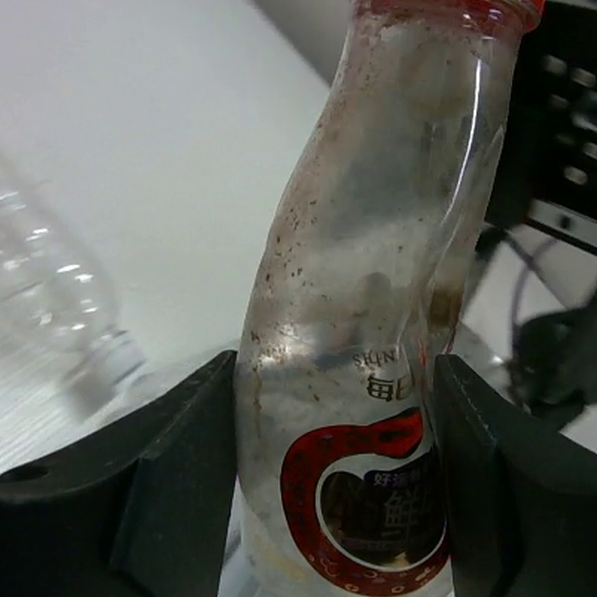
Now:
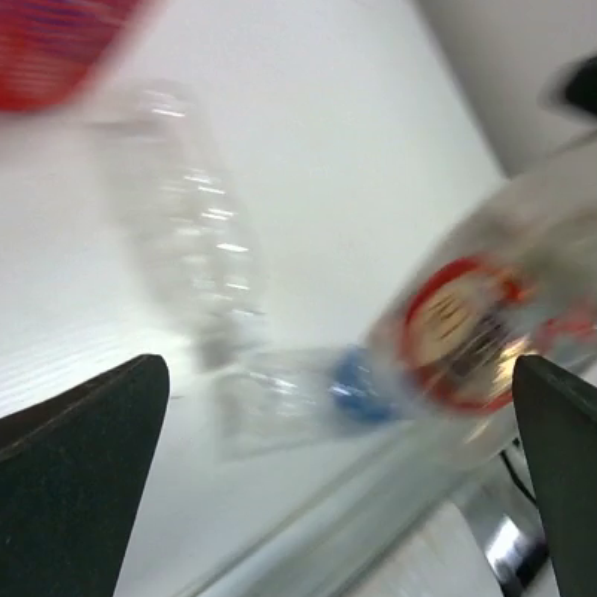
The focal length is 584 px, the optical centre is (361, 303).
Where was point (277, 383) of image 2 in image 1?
hidden
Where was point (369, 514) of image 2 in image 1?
hidden
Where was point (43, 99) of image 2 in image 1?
out of view
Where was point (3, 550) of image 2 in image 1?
on the gripper
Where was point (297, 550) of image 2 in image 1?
[254, 571]
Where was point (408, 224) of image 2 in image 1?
[270, 188]
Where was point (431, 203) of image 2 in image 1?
[288, 160]
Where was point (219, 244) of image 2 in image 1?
[59, 268]
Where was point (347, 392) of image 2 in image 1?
hidden
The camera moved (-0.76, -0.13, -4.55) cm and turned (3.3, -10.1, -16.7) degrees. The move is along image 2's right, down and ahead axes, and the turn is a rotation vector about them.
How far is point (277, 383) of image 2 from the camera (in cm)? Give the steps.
In image 1: hidden, so can't triangulate
Depth by eye ≈ 46.9 cm
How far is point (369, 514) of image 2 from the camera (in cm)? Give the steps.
In image 1: hidden, so can't triangulate
Depth by eye ≈ 48.5 cm
